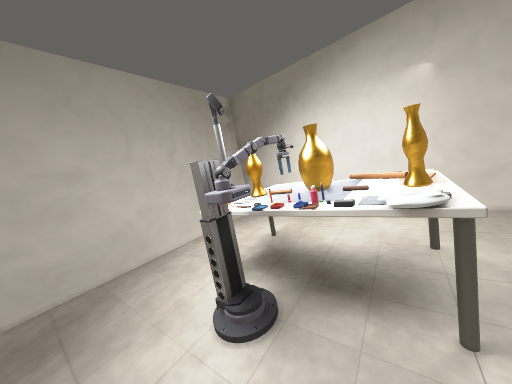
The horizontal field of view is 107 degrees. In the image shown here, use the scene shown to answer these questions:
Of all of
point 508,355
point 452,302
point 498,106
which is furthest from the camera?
point 498,106

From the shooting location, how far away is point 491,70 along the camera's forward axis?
211.6 cm

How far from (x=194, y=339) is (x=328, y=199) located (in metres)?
1.326

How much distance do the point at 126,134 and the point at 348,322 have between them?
3.226 metres

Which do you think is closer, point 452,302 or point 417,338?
point 417,338

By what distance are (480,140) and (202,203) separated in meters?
3.274

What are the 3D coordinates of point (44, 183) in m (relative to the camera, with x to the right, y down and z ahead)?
(-2.233, -0.090, 2.006)

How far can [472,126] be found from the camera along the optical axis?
2283 millimetres

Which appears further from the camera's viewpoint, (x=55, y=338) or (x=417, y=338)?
(x=55, y=338)

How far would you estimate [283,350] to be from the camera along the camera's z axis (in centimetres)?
108.2

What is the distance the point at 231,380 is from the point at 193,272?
52.90 inches

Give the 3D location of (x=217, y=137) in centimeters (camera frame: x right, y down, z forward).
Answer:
(-27.9, -39.5, 137.6)

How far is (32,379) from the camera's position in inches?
47.15

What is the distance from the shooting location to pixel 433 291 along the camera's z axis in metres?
1.293

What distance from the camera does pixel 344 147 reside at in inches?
123.76

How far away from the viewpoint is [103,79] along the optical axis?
248.0cm

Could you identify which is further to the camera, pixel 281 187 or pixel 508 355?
pixel 281 187

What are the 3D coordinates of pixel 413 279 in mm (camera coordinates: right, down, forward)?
(1192, 662, 1437)

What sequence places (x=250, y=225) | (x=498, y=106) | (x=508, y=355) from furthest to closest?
(x=250, y=225) → (x=498, y=106) → (x=508, y=355)

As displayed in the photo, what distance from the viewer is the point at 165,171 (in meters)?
3.050

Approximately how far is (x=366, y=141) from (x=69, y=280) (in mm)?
4253

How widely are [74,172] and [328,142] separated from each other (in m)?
3.572

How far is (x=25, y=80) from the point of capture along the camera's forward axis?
1952 mm
